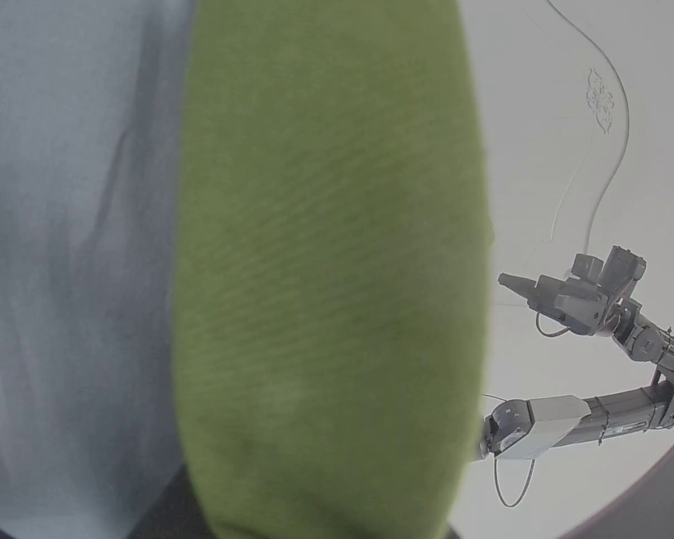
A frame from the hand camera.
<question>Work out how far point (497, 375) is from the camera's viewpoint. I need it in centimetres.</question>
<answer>I'd estimate 92.5 centimetres.</answer>
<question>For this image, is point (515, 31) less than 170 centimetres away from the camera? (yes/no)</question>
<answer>yes</answer>
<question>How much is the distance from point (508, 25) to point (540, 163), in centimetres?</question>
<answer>Estimated: 53.6 centimetres.</answer>
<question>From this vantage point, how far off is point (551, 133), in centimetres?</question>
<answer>About 77.9 centimetres.</answer>
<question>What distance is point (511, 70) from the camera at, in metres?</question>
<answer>Estimated at 0.793 metres.</answer>
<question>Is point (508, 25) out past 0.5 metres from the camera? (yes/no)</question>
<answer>yes</answer>
